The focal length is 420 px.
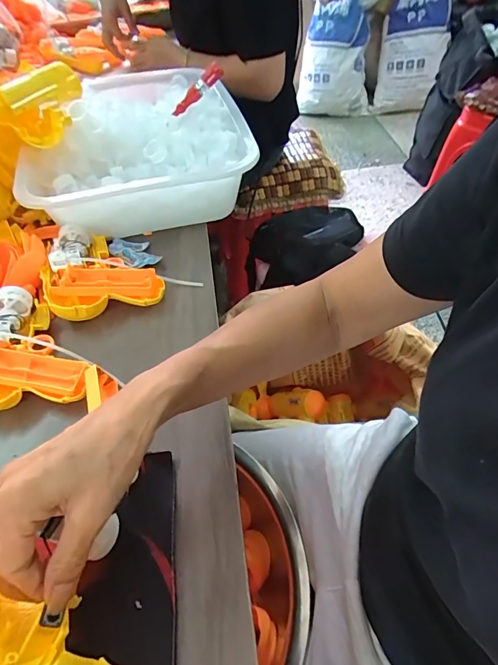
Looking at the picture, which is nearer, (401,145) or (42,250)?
(42,250)

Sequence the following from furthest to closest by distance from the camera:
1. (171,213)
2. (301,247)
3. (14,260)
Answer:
(301,247) → (171,213) → (14,260)

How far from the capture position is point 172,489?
13.15 inches

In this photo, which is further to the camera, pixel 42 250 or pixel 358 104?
pixel 358 104

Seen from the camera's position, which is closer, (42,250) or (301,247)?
(42,250)

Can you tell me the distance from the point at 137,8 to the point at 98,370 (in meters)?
1.139

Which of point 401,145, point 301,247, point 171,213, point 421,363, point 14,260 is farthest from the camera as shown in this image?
point 401,145

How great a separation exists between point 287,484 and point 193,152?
17.17 inches

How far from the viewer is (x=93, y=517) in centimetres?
23.5

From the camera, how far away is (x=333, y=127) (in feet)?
6.904

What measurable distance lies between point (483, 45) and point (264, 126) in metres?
0.977

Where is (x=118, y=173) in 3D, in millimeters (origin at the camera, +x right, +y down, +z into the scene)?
(-172, -209, 549)

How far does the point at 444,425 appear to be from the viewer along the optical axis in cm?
24.9

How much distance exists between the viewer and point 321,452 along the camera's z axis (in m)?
0.506

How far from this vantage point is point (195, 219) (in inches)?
21.98

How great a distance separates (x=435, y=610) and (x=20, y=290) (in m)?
0.466

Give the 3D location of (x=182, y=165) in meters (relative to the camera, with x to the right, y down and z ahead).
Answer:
(-0.085, -0.215, 0.538)

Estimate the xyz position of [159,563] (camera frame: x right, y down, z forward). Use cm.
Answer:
(-6.4, 16.5, 29.9)

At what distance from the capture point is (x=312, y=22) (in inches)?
79.19

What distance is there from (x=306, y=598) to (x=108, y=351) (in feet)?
1.056

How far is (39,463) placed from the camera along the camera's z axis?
240mm

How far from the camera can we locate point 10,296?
43.2 centimetres

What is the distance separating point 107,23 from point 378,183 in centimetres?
123.8
